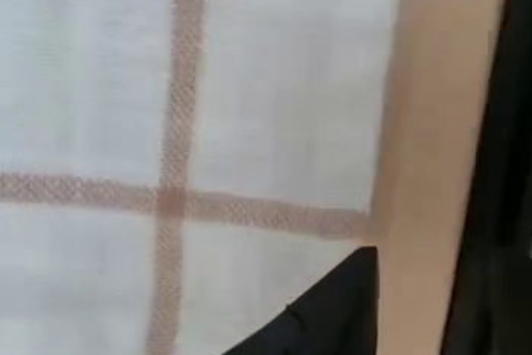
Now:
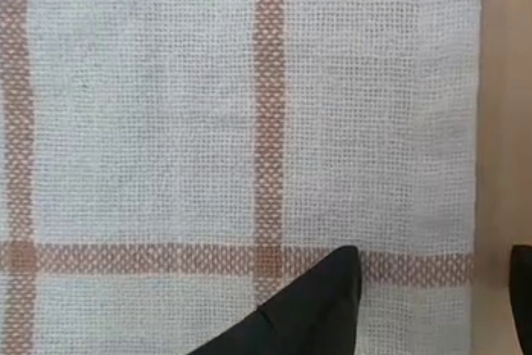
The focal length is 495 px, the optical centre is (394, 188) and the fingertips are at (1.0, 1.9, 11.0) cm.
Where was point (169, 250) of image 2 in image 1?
[68, 183]
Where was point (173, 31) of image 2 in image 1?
out of view
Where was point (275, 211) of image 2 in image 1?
[182, 154]
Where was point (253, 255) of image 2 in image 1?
[157, 195]
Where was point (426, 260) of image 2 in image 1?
[326, 209]
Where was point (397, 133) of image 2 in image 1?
[311, 92]
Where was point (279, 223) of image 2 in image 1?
[186, 166]
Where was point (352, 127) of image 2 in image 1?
[268, 82]
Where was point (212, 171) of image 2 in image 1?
[119, 109]
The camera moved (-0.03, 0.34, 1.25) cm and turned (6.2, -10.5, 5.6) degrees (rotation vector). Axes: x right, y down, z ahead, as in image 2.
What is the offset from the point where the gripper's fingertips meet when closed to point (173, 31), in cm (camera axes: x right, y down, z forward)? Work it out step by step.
Same point in image 1: out of view, so can't triangulate
Estimated depth: about 10.7 cm
Right of the camera = (x - centre x) * depth / focal length = (173 - 394) * 10.7 / 495 = -4.8 cm
Down from the camera = (y - centre y) * depth / focal length = (31 - 188) * 10.7 / 495 = -3.4 cm
Offset = (right, down, depth) - fingertips = (-4.8, -3.4, 10.7) - (1.0, 1.9, 11.0) = (-5.8, -5.3, -0.3) cm
If I closed now, would that point be between the fingertips? no
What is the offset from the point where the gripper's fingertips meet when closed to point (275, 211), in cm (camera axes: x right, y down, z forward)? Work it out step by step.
Same point in image 1: (182, 154)
Lens distortion: small
Corrected for the turn = (182, 154) rotated by (-6.2, 10.5, -5.6) degrees = (283, 223)
Shift in y = 223 - 211 = 12 px
Pixels from centre = 223 - 188 = 35 px
Depth = (focal length * move down - pixels from centre * move ahead) / shift = (495 * 0.34 - 35 * 1.25) / 12 = (168.3 - 43.75) / 12 = 124.55 / 12 = 10.4 cm
Right of the camera = (x - centre x) * depth / focal length = (275 - 394) * 10.4 / 495 = -2.5 cm
Down from the camera = (y - centre y) * depth / focal length = (211 - 188) * 10.4 / 495 = 0.5 cm
Offset = (right, down, depth) - fingertips = (-2.5, 0.5, 10.4) - (1.0, 1.9, 11.0) = (-3.5, -1.4, -0.6) cm
If I closed now, would that point be between the fingertips? maybe
